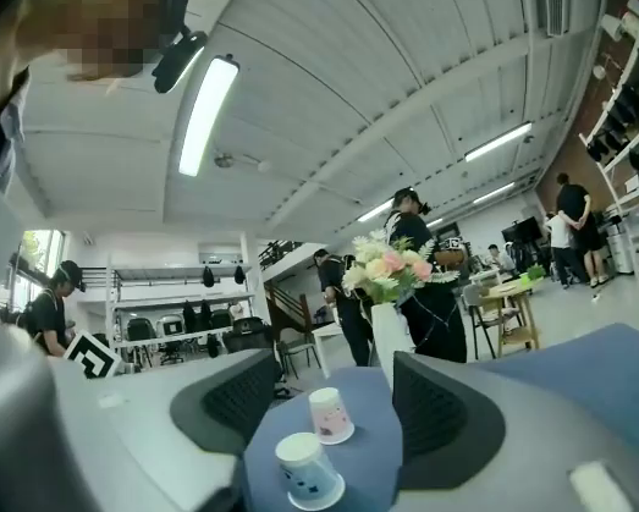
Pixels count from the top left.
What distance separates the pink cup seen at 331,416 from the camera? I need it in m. The camera is 0.25 meters from the pink cup seen at 331,416.
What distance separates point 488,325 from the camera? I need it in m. The camera is 1.27 meters from point 488,325.
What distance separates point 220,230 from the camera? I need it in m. The camera is 3.10 meters from point 220,230.
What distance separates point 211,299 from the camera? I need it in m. The camera is 2.24 meters from point 211,299.
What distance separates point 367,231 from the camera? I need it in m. The camera is 5.14 meters from point 367,231.
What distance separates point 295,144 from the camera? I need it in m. The camera is 2.08 meters from point 295,144.
